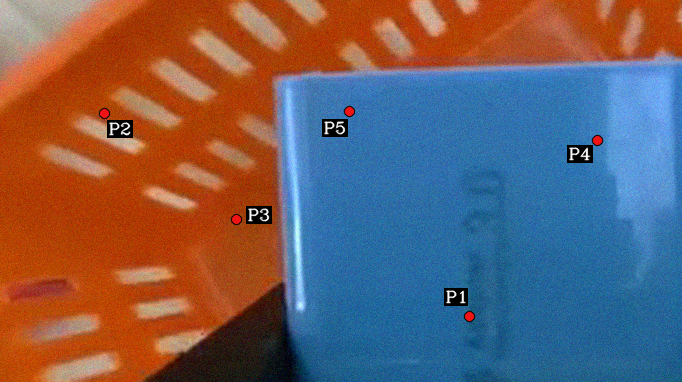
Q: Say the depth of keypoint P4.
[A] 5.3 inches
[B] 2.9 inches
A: B
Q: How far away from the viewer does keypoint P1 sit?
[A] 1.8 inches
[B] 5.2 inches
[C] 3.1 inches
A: C
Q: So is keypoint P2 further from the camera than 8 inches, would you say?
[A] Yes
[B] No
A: B
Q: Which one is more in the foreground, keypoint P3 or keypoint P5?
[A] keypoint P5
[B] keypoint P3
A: A
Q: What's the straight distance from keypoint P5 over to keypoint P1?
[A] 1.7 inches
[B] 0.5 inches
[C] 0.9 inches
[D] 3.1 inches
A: C
